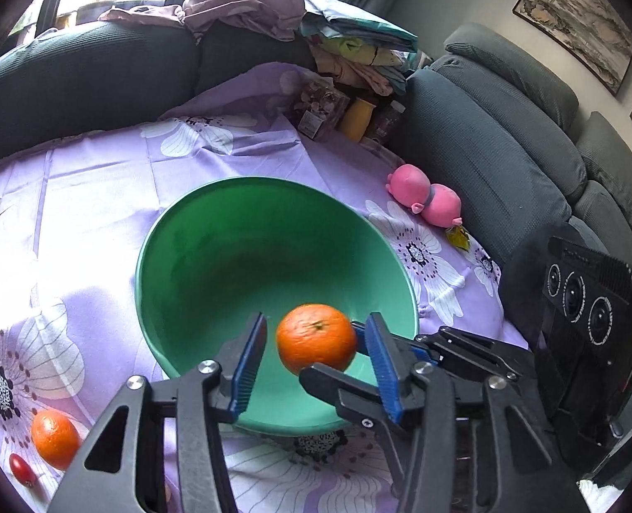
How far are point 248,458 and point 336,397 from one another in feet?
0.275

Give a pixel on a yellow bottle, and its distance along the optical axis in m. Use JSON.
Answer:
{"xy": [358, 118], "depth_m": 0.581}

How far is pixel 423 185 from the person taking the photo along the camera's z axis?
46.0cm

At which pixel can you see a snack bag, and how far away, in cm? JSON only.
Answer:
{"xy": [319, 104], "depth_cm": 45.1}

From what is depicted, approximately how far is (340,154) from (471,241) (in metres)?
0.392

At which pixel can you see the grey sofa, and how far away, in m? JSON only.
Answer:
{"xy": [506, 149], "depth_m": 0.515}

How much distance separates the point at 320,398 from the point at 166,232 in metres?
0.145

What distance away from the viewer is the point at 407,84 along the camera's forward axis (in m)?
0.607

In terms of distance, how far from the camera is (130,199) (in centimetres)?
22.9

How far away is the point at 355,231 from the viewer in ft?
0.785

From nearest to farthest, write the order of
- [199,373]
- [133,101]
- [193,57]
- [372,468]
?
[199,373] → [372,468] → [133,101] → [193,57]

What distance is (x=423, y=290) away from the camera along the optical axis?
34.2cm

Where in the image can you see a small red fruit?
(22, 470)

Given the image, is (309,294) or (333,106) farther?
(333,106)

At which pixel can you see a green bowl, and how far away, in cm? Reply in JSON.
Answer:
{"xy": [235, 249], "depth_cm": 24.1}

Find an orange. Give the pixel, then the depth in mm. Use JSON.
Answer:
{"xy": [317, 338], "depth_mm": 109}

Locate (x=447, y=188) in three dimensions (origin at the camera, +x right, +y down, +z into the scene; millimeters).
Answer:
(278, -143, 476)

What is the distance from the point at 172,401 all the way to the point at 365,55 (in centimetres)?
67.9

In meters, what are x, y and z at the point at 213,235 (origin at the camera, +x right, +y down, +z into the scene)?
(-0.095, -0.019, 0.223)

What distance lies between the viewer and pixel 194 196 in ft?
0.573

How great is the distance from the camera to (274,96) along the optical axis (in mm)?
456

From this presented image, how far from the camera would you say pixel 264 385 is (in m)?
0.178

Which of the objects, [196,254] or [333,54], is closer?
[196,254]
